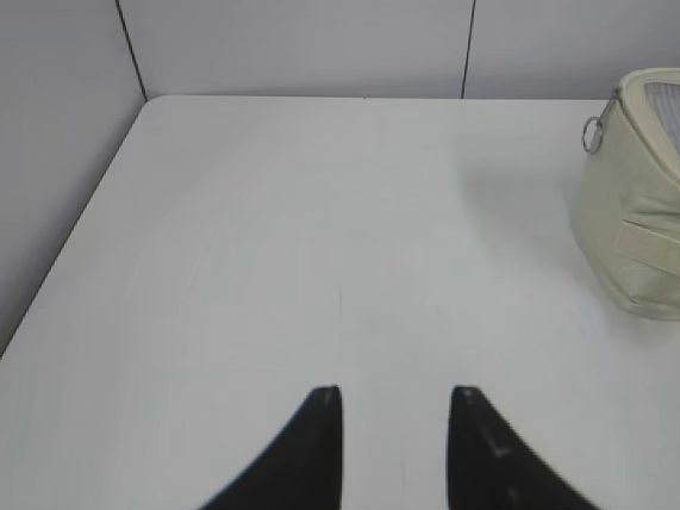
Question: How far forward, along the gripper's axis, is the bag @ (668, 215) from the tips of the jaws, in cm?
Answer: 28.5 cm

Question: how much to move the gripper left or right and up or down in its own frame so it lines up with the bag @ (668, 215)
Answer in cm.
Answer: right by 18.8 cm / down by 3.2 cm

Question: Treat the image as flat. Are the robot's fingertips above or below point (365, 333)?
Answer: below

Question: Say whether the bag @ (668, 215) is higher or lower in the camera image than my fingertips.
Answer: higher

